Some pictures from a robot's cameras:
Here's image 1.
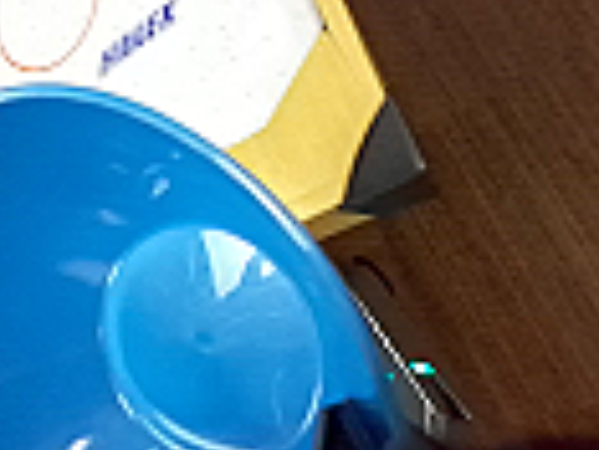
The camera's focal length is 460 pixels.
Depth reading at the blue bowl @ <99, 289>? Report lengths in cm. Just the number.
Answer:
19.4
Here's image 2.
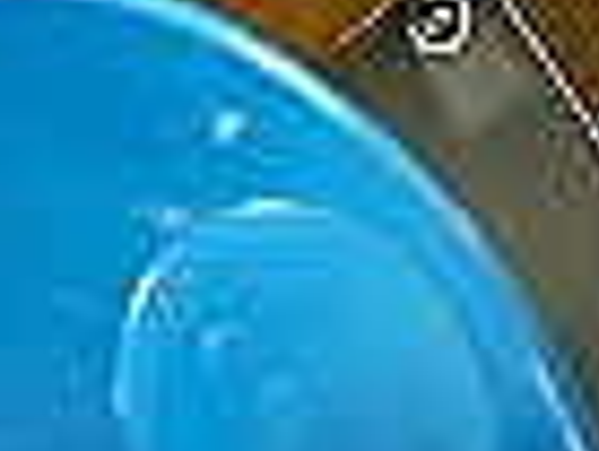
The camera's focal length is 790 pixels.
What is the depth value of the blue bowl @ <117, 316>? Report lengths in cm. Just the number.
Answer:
20.3
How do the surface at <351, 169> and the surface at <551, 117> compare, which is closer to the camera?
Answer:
surface at <351, 169>
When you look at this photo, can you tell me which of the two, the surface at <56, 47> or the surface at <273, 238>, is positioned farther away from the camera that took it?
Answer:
surface at <273, 238>
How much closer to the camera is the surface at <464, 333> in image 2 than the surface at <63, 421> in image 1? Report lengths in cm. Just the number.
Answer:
3.6
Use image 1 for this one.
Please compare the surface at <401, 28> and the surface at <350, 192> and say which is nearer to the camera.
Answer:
surface at <350, 192>
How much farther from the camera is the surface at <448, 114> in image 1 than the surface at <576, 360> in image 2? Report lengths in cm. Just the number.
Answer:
40.6
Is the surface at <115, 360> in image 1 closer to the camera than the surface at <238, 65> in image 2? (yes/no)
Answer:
no
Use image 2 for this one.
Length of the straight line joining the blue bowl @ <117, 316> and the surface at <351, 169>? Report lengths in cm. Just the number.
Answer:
8.6
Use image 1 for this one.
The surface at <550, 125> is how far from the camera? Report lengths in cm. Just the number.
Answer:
89.2
